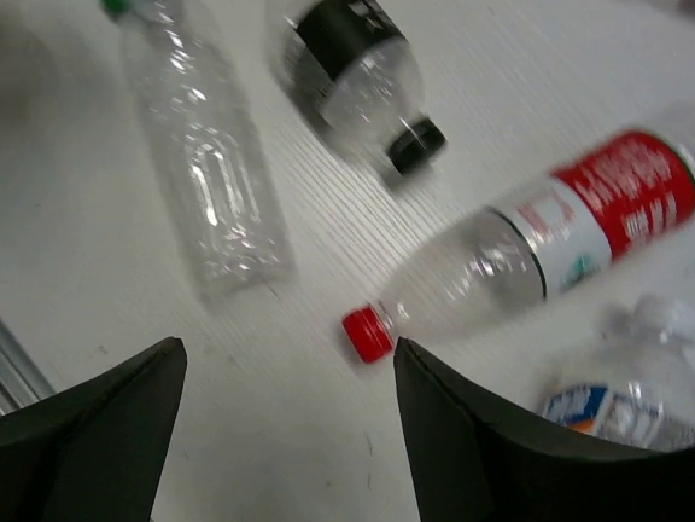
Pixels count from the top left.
Query: the red cap seen at x=366, y=331 how wide
Result: Around 2.0 centimetres, I'd say.
Query: length the red cap seen at x=366, y=331 please
Result: Approximately 2.9 centimetres.
Query: What's the length of the vector from the red cap seen at x=366, y=331 to the white cap seen at x=661, y=313?
Result: They're about 15.8 centimetres apart.
